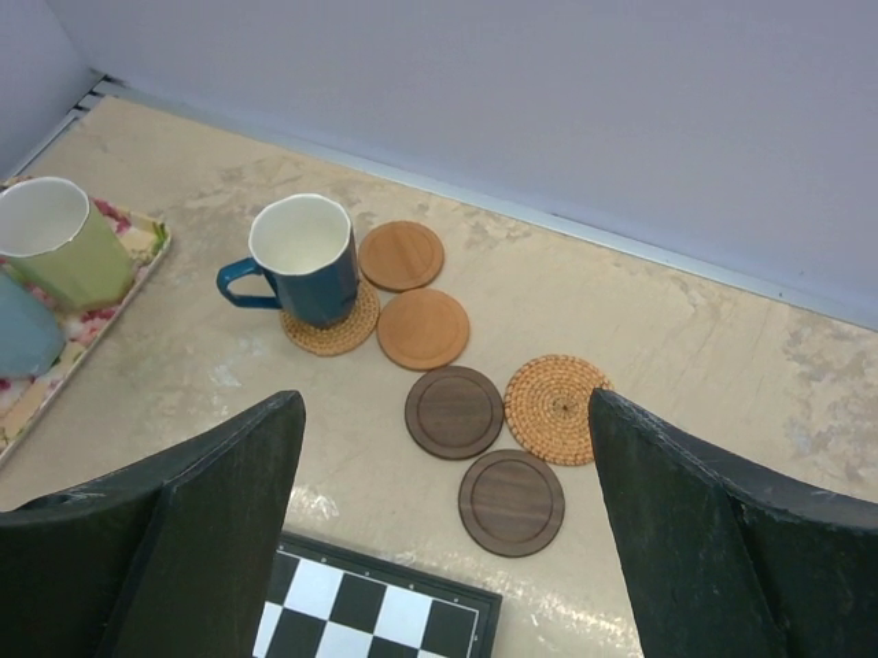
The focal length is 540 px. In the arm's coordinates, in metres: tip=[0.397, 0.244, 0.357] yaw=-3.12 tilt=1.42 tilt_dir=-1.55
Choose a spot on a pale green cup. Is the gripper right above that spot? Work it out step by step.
Pale green cup: pixel (69, 259)
Where the gripper would land: (443, 573)
Error right in the picture ≈ -0.317 m
Error up in the picture ≈ 0.224 m
Picture right, in the arm's axes = (cos(yaw), sin(yaw)) = (cos(-3.12), sin(-3.12)) = (-1.000, -0.022)
Picture up, in the arm's axes = (-sin(yaw), cos(yaw)) = (0.022, -1.000)
Move = error right × picture right + error up × picture up = -0.317 × (-1.000, -0.022) + 0.224 × (0.022, -1.000) = (0.322, -0.217) m
Target = tip + move = (0.397, 0.244) + (0.322, -0.217) = (0.719, 0.027) m
Distance to move = √(0.322² + (-0.217)²) = 0.388 m
Lined up (within 0.02 m)? 0.388 ≥ 0.02, so no
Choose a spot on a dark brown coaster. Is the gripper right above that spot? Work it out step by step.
Dark brown coaster: pixel (511, 503)
Where the gripper would land: (443, 573)
Error right in the picture ≈ 0.056 m
Error up in the picture ≈ 0.055 m
Picture right, in the arm's axes = (cos(yaw), sin(yaw)) = (cos(-3.12), sin(-3.12)) = (-1.000, -0.022)
Picture up, in the arm's axes = (-sin(yaw), cos(yaw)) = (0.022, -1.000)
Move = error right × picture right + error up × picture up = 0.056 × (-1.000, -0.022) + 0.055 × (0.022, -1.000) = (-0.055, -0.056) m
Target = tip + move = (0.397, 0.244) + (-0.055, -0.056) = (0.342, 0.188) m
Distance to move = √((-0.055)² + (-0.056)²) = 0.078 m
Lined up (within 0.02 m)? 0.078 ≥ 0.02, so no
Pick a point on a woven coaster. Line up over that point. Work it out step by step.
Woven coaster: pixel (550, 390)
Where the gripper would land: (443, 573)
Error right in the picture ≈ 0.098 m
Error up in the picture ≈ 0.159 m
Picture right, in the arm's axes = (cos(yaw), sin(yaw)) = (cos(-3.12), sin(-3.12)) = (-1.000, -0.022)
Picture up, in the arm's axes = (-sin(yaw), cos(yaw)) = (0.022, -1.000)
Move = error right × picture right + error up × picture up = 0.098 × (-1.000, -0.022) + 0.159 × (0.022, -1.000) = (-0.095, -0.161) m
Target = tip + move = (0.397, 0.244) + (-0.095, -0.161) = (0.302, 0.083) m
Distance to move = √((-0.095)² + (-0.161)²) = 0.187 m
Lined up already (within 0.02 m)? 0.187 ≥ 0.02, so no
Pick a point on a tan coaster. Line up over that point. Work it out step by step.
Tan coaster: pixel (401, 252)
Where the gripper would land: (443, 573)
Error right in the picture ≈ -0.048 m
Error up in the picture ≈ 0.311 m
Picture right, in the arm's axes = (cos(yaw), sin(yaw)) = (cos(-3.12), sin(-3.12)) = (-1.000, -0.022)
Picture up, in the arm's axes = (-sin(yaw), cos(yaw)) = (0.022, -1.000)
Move = error right × picture right + error up × picture up = -0.048 × (-1.000, -0.022) + 0.311 × (0.022, -1.000) = (0.055, -0.310) m
Target = tip + move = (0.397, 0.244) + (0.055, -0.310) = (0.452, -0.066) m
Distance to move = √(0.055² + (-0.310)²) = 0.315 m
Lined up already (within 0.02 m)? 0.315 ≥ 0.02, so no
